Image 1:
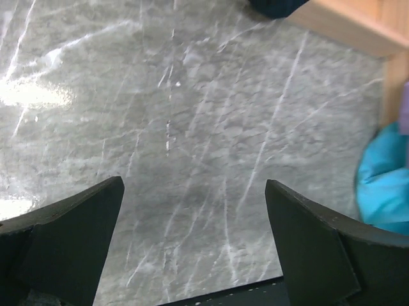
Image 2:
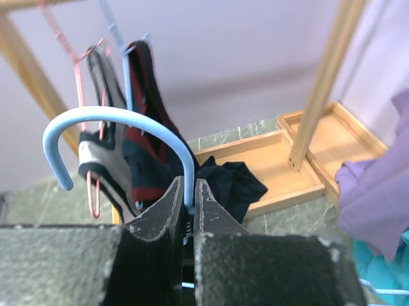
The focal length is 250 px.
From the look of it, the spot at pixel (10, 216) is 29.0 inches from the camera.
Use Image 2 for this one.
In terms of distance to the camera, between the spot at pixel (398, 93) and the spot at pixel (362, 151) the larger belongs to the spot at pixel (362, 151).
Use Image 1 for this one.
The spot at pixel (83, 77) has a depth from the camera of 9.4 inches.
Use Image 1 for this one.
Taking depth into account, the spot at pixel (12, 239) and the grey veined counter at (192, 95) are 9.6 inches apart.
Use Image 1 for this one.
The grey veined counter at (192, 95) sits 11.4 inches from the camera.
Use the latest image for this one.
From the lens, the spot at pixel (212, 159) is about 25.0 inches away.
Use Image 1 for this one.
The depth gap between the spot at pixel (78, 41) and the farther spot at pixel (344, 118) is 6.8 inches.
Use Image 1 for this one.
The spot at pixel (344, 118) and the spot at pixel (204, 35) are 10.6 inches apart.
